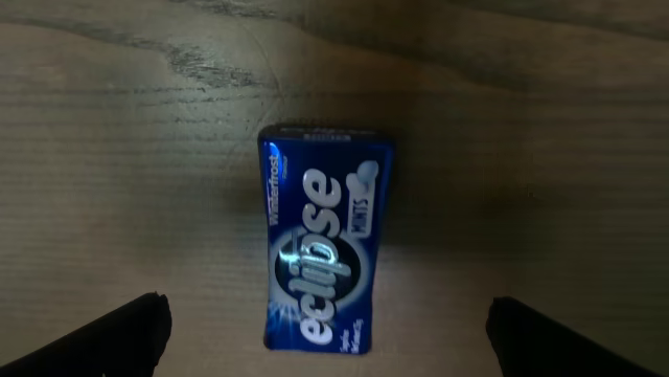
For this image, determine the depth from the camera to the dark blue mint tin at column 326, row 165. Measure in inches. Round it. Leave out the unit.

4

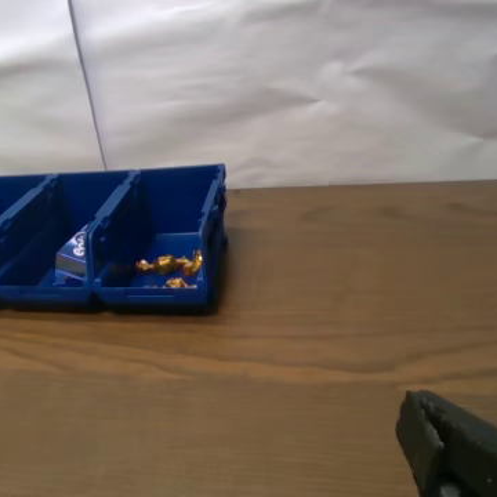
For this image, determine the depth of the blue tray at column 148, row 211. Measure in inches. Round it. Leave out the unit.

19

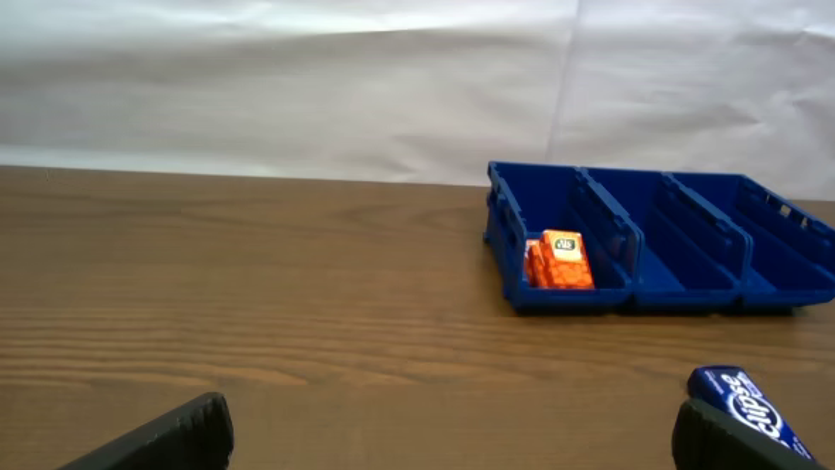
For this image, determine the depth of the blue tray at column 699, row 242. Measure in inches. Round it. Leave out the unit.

17

